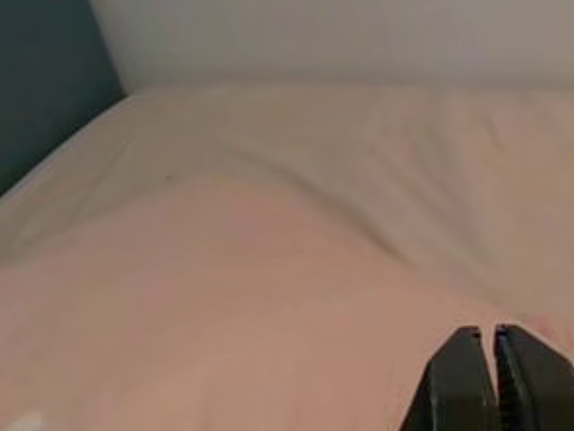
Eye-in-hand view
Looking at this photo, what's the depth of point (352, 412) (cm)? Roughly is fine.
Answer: 44 cm
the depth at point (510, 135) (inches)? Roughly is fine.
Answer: 32 in
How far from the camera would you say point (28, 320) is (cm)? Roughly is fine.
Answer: 50 cm
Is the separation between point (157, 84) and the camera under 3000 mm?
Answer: Yes
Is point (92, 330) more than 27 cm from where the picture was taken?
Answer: Yes
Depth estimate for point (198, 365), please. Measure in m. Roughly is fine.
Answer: 0.44 m
